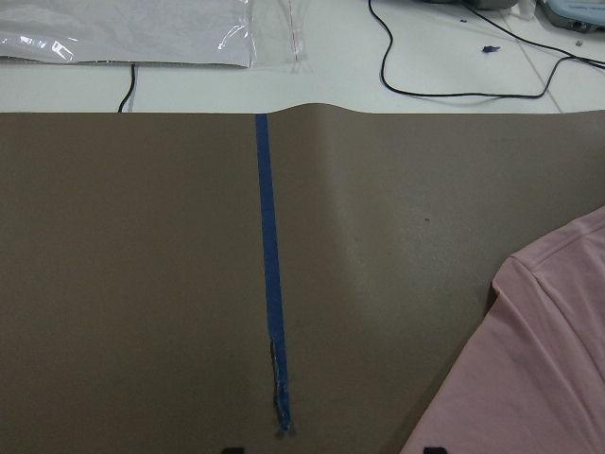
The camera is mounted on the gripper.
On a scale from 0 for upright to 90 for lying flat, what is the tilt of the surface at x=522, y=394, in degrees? 89°.
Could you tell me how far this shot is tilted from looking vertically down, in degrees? 34°.
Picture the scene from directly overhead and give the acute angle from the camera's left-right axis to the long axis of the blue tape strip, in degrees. 84°.
